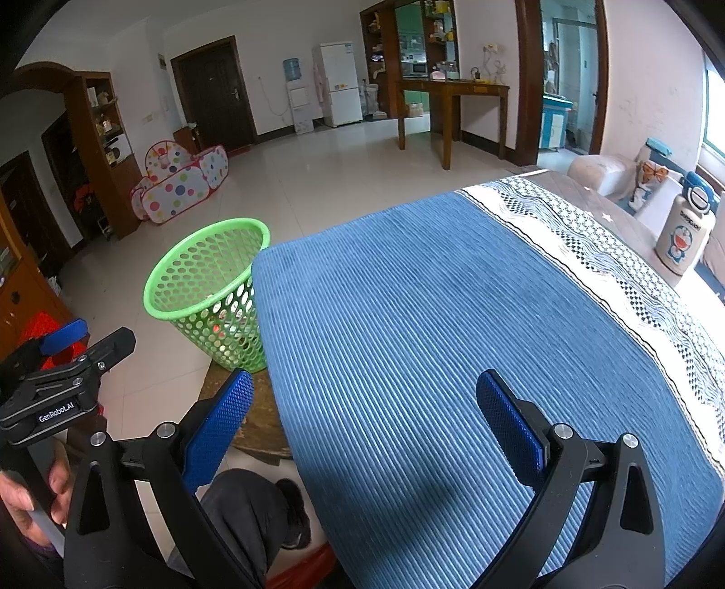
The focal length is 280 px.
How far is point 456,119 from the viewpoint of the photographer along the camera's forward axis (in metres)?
2.599

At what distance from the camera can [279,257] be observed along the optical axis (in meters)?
0.346

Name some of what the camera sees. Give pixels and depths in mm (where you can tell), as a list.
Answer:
- cartoon bottle (687, 231)
- blue cloth (431, 326): 248 mm

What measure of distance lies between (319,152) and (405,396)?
10.495 ft

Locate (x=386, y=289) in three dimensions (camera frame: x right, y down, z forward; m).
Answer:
(0.022, -0.004, 0.289)

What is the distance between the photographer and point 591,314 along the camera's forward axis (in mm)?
228

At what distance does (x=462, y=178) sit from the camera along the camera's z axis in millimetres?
1995

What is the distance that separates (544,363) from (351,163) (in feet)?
8.491

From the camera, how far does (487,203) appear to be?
0.391m

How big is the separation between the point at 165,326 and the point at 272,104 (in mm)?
3921

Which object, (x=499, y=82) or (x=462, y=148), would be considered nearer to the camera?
(x=499, y=82)

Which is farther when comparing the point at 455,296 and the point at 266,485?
the point at 266,485

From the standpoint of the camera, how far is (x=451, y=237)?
337mm

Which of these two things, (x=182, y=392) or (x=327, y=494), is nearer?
(x=327, y=494)

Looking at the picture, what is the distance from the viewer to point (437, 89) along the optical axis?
1739 millimetres

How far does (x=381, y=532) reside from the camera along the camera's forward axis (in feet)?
0.440

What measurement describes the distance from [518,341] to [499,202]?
266 millimetres

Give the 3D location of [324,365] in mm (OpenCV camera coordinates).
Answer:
(-35, 63, 233)
